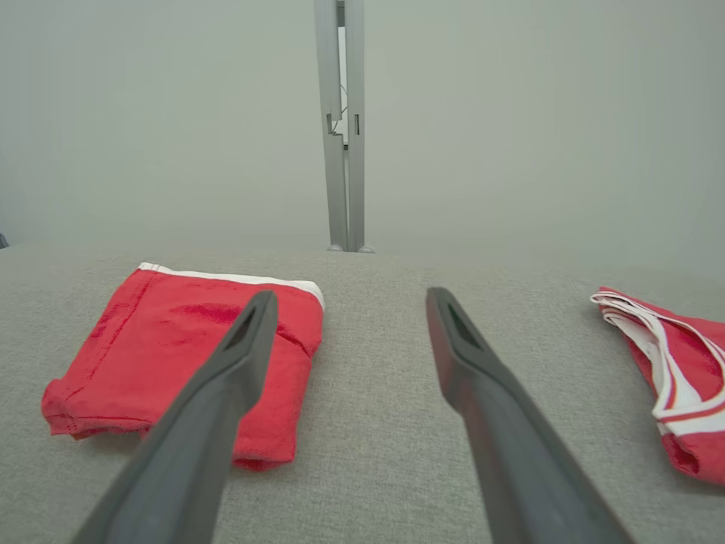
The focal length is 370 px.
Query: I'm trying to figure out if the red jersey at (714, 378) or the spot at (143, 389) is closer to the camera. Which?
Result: the spot at (143, 389)
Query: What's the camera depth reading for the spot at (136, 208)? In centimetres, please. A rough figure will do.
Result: Close to 85 cm.
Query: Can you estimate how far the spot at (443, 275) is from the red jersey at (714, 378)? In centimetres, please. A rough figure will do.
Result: Best guess: 23 cm.
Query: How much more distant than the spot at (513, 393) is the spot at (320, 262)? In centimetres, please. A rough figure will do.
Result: About 37 cm further away.
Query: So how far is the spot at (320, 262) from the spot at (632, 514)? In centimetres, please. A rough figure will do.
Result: Close to 35 cm.
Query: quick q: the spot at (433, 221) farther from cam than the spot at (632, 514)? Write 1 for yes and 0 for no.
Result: 1
